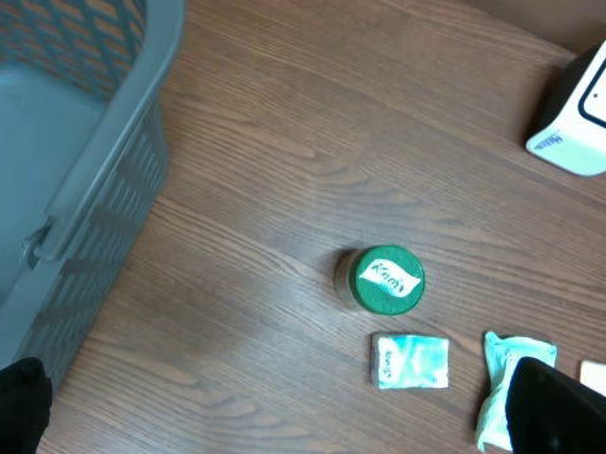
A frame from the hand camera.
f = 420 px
Q1. Which half, top or bottom, does the teal packet at (409,365) occupy after the frame is given a three-quarter turn anticlockwise?
A1. bottom

Q2. When adding a border on one side to centre the grey basket at (3,149), which side is left without a border, right or left?
A2. right

